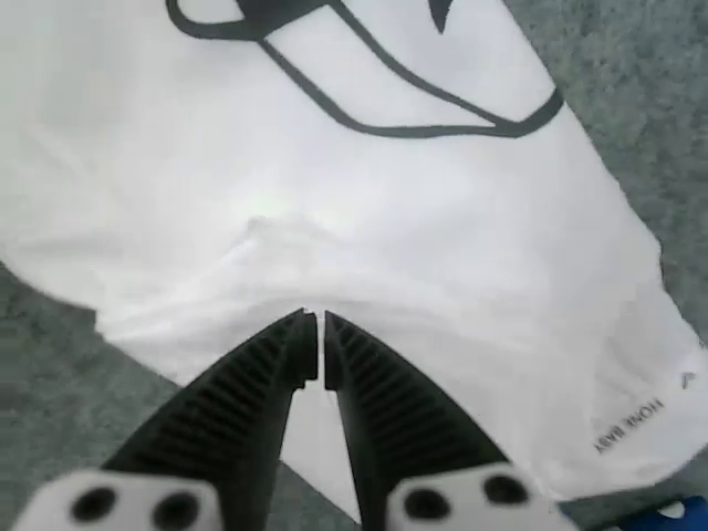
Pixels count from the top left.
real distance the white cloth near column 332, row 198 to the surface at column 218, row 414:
8cm
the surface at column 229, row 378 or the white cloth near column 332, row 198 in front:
the surface at column 229, row 378
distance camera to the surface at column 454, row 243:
16cm
